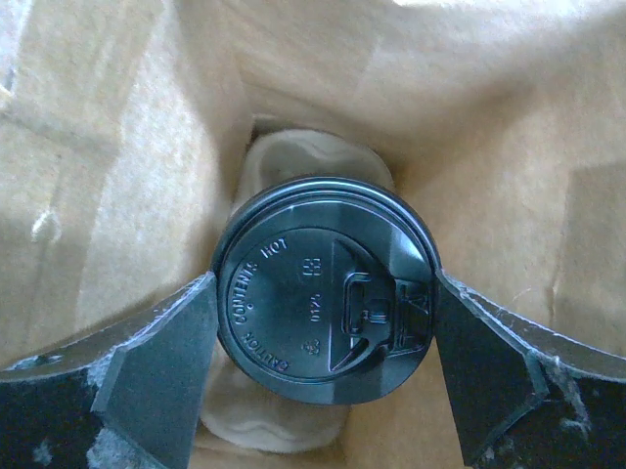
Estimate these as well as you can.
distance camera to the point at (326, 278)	14.5cm
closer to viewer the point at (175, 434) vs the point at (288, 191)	The point at (175, 434)
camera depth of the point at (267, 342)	15.1cm
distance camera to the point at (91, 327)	13.1cm
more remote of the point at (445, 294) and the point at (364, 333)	The point at (364, 333)
